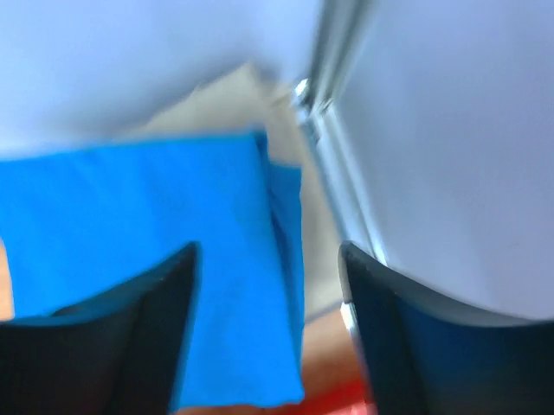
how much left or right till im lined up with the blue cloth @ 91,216 Approximately 141 mm left.
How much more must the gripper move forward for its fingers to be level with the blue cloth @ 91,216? The blue cloth @ 91,216: 81 mm.
